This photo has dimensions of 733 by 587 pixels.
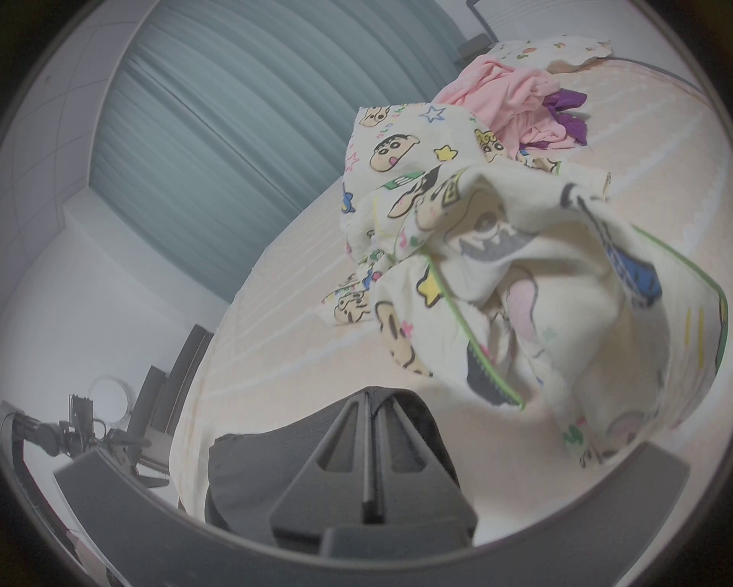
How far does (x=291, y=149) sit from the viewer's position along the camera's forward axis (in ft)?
3.769

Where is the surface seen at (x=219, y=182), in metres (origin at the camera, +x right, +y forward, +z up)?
(-1.190, 1.246, 0.912)

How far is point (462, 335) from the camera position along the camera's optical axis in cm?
7.3

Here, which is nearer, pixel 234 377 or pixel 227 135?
pixel 234 377

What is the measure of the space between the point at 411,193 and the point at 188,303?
2.663 metres

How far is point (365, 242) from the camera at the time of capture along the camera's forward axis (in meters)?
0.191

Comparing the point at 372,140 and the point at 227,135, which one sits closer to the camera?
the point at 372,140

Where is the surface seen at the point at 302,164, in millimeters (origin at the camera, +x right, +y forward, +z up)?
(-459, 1233, 935)

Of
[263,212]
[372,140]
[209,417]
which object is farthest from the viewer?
[263,212]

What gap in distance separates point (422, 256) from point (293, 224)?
120.2 centimetres

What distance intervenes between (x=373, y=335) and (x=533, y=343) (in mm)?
124

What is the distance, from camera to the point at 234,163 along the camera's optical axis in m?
1.163

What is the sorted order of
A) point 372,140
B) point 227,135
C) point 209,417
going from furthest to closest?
1. point 227,135
2. point 209,417
3. point 372,140

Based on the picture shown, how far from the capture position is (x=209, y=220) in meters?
1.475

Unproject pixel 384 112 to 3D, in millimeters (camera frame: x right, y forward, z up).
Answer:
(23, 185, 219)

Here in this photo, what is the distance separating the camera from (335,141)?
1.133 meters

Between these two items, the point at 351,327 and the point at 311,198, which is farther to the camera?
the point at 311,198

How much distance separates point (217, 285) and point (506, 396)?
2.707m

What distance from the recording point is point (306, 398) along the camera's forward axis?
17.9cm

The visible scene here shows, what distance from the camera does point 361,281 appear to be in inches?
7.94

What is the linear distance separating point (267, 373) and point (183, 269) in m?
2.585

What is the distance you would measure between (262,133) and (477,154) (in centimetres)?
157.3

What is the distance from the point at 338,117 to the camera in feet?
3.344
